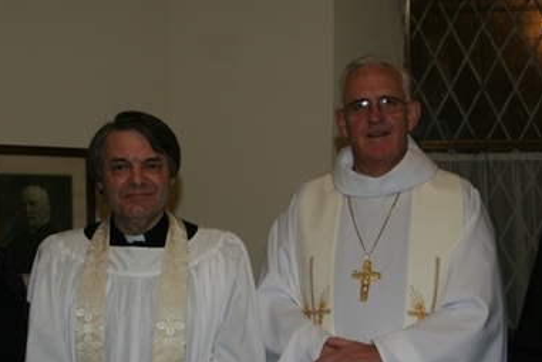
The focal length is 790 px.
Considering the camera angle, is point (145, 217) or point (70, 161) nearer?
point (145, 217)

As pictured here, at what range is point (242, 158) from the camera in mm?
4556

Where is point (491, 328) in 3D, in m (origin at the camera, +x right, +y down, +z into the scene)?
(0.77, 0.51, 2.70)

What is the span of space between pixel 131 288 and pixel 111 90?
77.5 inches

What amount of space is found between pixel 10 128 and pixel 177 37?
1155 millimetres

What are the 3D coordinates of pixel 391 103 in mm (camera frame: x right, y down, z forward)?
(445, -285, 2889)

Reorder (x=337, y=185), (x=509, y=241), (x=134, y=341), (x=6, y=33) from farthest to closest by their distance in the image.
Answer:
(x=509, y=241) > (x=6, y=33) > (x=337, y=185) > (x=134, y=341)

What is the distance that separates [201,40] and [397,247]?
2.18 meters

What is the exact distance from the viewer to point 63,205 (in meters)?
4.11

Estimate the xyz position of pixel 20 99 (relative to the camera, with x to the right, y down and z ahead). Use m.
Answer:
(-1.28, -0.42, 4.07)

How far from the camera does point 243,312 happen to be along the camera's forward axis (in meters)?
2.66

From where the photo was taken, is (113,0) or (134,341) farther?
(113,0)

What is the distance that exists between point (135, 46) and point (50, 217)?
1.11 m

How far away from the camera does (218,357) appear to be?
8.61 feet

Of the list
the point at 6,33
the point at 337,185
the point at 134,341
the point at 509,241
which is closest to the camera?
the point at 134,341

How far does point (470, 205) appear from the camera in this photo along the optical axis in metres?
2.95

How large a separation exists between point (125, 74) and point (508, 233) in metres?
2.51

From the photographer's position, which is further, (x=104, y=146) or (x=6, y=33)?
(x=6, y=33)

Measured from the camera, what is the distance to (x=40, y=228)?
405cm

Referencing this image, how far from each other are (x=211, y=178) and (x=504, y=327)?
2.22 metres

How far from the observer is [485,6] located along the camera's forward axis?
5008 millimetres

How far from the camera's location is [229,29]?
4.61 meters

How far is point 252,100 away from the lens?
15.0 feet
